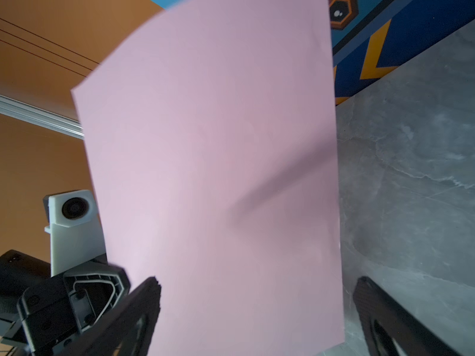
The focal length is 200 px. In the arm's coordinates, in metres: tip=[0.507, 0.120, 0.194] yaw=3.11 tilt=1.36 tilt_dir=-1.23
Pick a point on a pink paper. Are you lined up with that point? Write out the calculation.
Pink paper: at (205, 106)
Going straight down, the gripper lands at: (448, 316)
Offset right in the image ≈ 0.011 m, ignoring height (the point only appears left of the landing spot because of the viewpoint)
Offset up in the image ≈ 0.089 m
Image right, in the arm's axes = (cos(yaw), sin(yaw)) = (cos(3.11), sin(3.11)) = (-1.000, 0.032)
Image up, in the arm's axes = (-sin(yaw), cos(yaw)) = (-0.032, -1.000)
Move = offset right × image right + offset up × image up = 0.011 × (-1.000, 0.032) + 0.089 × (-0.032, -1.000) = (-0.014, -0.089) m
Goal = tip + move = (0.507, 0.120) + (-0.014, -0.089) = (0.493, 0.031) m
Length of the move = √((-0.014)² + (-0.089)²) = 0.090 m
Lined up (within 0.02 m)? 0.090 ≥ 0.02, so no
